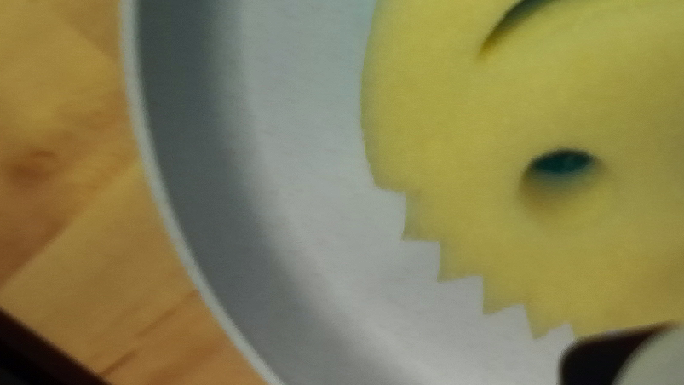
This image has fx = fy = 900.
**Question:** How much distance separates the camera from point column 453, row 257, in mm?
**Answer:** I'd say 172 millimeters.

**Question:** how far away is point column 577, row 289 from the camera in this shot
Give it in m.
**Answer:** 0.173 meters, roughly.

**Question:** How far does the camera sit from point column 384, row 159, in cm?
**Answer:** I'd say 15.9 centimeters.

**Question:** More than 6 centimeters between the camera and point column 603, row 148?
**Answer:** yes

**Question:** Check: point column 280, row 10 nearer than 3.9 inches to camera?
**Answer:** no

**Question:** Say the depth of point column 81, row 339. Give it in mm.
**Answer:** Roughly 244 millimeters.

